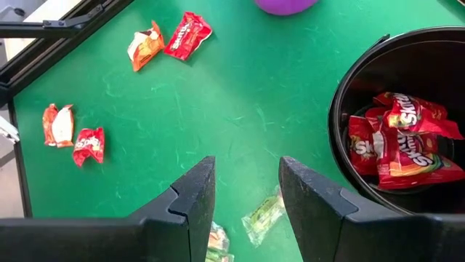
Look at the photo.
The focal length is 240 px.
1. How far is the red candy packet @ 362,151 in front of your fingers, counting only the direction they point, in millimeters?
139 millimeters or so.
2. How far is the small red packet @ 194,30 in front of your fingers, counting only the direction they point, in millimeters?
313 millimeters or so.
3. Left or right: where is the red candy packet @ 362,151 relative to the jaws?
Right for the red candy packet @ 362,151.
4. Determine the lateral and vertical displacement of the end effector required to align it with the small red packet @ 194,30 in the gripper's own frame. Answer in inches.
Move 2.8 inches to the left and 2.8 inches up.
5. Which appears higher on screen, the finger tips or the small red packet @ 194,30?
The small red packet @ 194,30 is higher in the photo.
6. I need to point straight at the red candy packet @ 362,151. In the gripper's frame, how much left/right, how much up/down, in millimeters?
Aligning the claw with the red candy packet @ 362,151 in the tool frame takes 133 millimeters to the right and 59 millimeters down.
